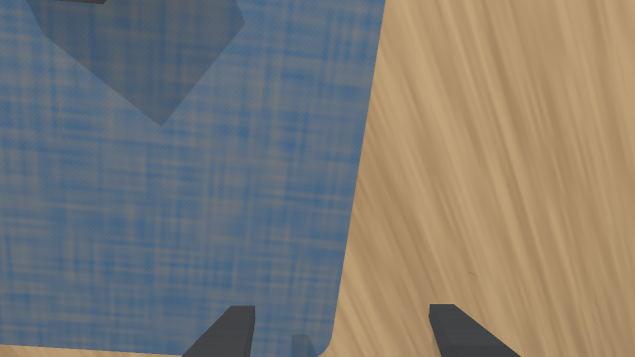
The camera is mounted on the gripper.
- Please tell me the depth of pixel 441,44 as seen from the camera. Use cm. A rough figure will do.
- around 18 centimetres
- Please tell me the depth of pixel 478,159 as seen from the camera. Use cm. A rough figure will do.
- around 19 centimetres
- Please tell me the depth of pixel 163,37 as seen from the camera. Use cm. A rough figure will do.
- around 17 centimetres
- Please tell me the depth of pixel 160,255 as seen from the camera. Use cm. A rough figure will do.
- around 20 centimetres
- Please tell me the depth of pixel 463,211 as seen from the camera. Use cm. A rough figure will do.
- around 20 centimetres
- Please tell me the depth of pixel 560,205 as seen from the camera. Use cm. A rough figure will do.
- around 20 centimetres
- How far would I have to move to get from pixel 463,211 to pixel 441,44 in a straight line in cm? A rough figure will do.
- around 7 centimetres
